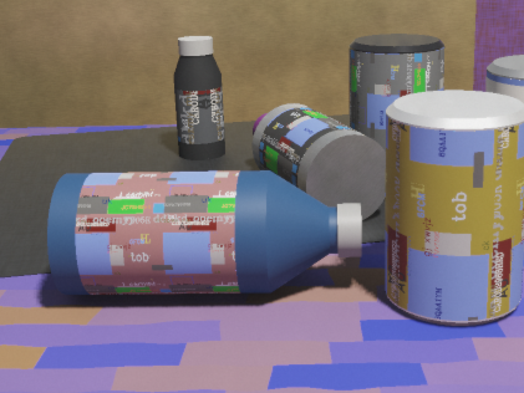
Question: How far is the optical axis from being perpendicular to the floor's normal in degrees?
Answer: 19

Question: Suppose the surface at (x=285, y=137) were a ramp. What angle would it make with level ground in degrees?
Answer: 50

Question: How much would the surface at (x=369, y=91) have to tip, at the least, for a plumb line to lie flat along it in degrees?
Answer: 0

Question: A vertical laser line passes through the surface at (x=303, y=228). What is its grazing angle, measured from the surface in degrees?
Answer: 21

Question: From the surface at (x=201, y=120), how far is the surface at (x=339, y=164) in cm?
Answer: 20.2

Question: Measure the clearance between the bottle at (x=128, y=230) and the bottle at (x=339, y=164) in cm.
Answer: 5.2

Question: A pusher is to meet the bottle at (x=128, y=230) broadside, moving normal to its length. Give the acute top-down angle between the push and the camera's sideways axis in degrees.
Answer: 85

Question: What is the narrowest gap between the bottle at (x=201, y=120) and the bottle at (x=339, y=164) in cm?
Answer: 4.9

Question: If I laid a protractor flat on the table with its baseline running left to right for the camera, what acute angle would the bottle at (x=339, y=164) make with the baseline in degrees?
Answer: 70

